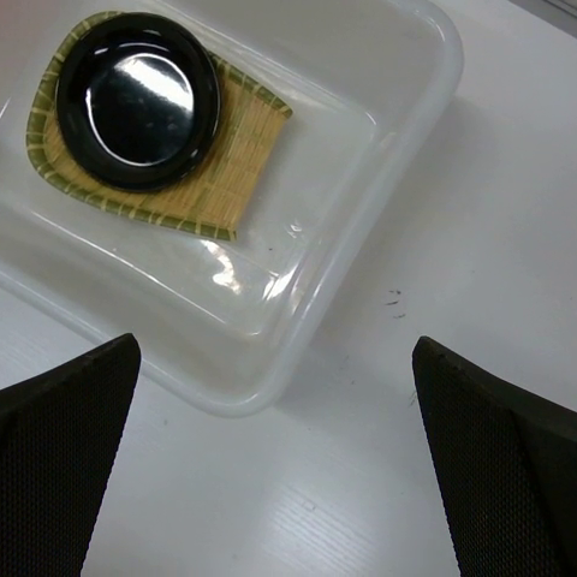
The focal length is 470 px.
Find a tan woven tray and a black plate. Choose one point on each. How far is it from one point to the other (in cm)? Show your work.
Tan woven tray: pixel (206, 204), depth ≈ 40.7 cm
Black plate: pixel (136, 93), depth ≈ 40.4 cm
Gap in the image plane ≈ 11.4 cm
Depth gap = 40.7 - 40.4 = 0.3 cm
Straight-line distance = √(gap in the image plane² + depth gap²) = √(11.4² + 0.3²) = 11.4 cm
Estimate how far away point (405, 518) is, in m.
0.43
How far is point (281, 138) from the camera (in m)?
0.43
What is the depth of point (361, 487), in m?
0.44
